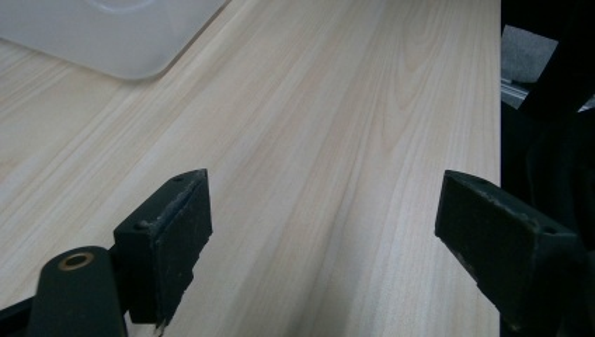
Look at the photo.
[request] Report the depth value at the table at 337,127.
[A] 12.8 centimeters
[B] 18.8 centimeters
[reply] B
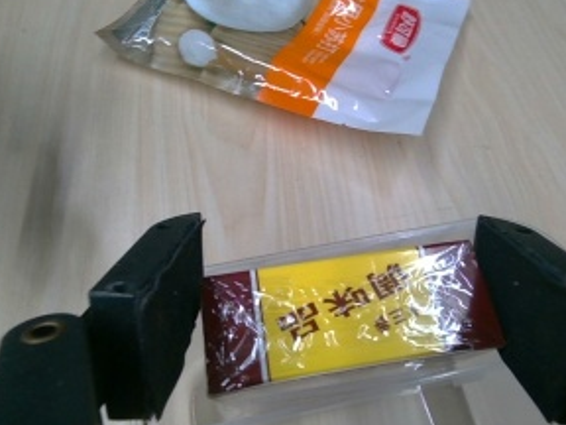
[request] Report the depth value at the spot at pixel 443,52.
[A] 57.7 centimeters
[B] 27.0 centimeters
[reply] B
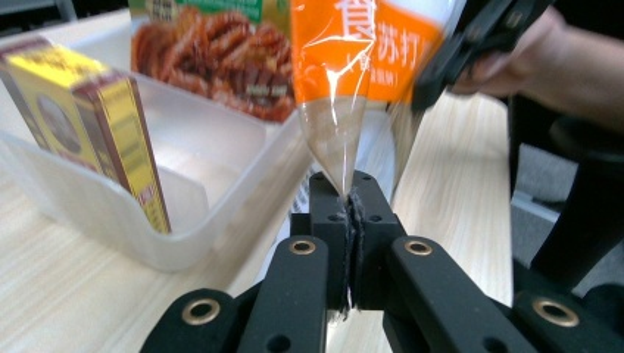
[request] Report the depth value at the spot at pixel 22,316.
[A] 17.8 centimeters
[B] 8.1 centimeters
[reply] A
